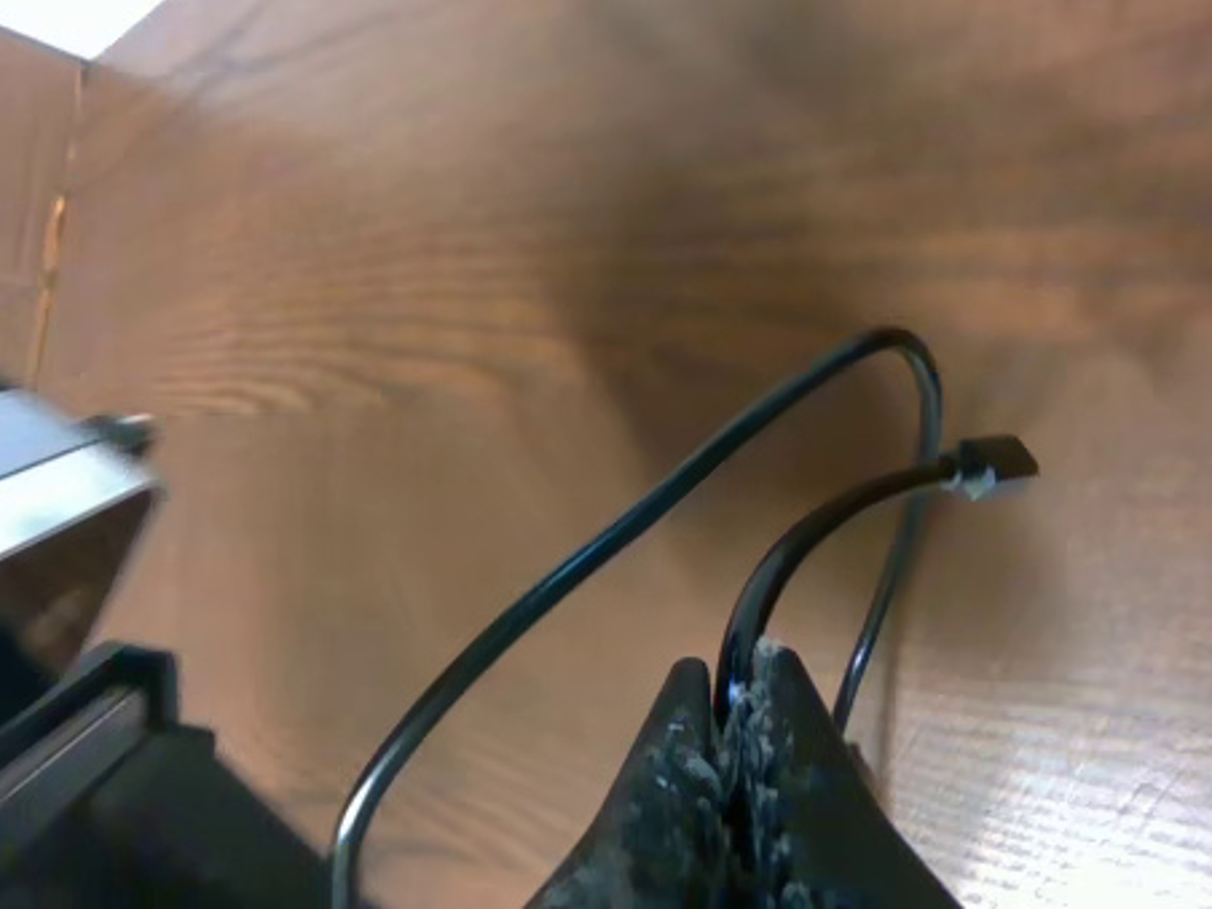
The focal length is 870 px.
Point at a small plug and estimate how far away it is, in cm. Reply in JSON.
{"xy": [996, 462], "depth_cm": 22.6}
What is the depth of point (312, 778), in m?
0.410
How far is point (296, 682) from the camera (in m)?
0.430
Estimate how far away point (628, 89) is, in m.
0.335
